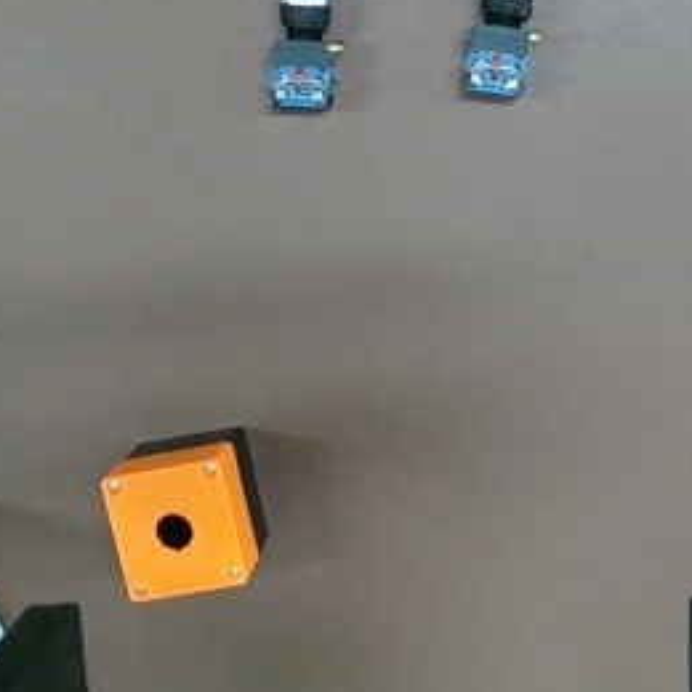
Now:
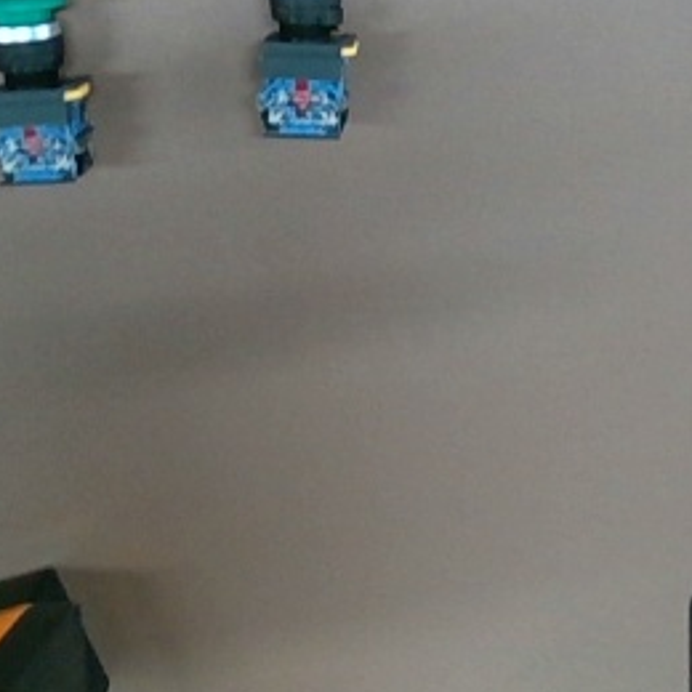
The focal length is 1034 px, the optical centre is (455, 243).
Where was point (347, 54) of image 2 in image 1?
[532, 39]
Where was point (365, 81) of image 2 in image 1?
[540, 66]
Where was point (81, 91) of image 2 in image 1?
[338, 48]
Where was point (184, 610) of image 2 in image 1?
[338, 479]
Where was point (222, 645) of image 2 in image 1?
[363, 515]
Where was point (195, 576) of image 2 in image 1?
[352, 450]
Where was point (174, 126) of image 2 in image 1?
[396, 85]
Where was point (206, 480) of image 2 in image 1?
[374, 368]
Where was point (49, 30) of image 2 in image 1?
[324, 0]
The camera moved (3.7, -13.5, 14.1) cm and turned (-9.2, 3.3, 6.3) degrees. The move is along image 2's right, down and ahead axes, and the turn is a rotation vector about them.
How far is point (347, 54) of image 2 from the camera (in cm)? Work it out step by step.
Same point in image 1: (532, 39)
Lens distortion: small
Without the rotation = (532, 39) rotated by (9.2, -3.3, -6.3) degrees = (441, -144)
Parallax in y = -144 - 54 = -198 px
Pixels from centre = -144 - 243 = -387 px
Depth = (focal length · move down - pixels from centre · move ahead) / parallax = (1034 · (-13.5) - (-387) · 14.1) / (-198) = (-13959 - (-5456.7)) / (-198) = -8502.3 / (-198) = 42.9 cm
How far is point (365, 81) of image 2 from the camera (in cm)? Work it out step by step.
Same point in image 1: (540, 66)
Lens distortion: small
Without the rotation = (540, 66) rotated by (9.2, -3.3, -6.3) degrees = (452, -116)
Parallax in y = -116 - 81 = -197 px
Pixels from centre = -116 - 243 = -359 px
Depth = (focal length · move down - pixels from centre · move ahead) / parallax = (1034 · (-13.5) - (-359) · 14.1) / (-197) = (-13959 - (-5061.9)) / (-197) = -8897.1 / (-197) = 45.2 cm
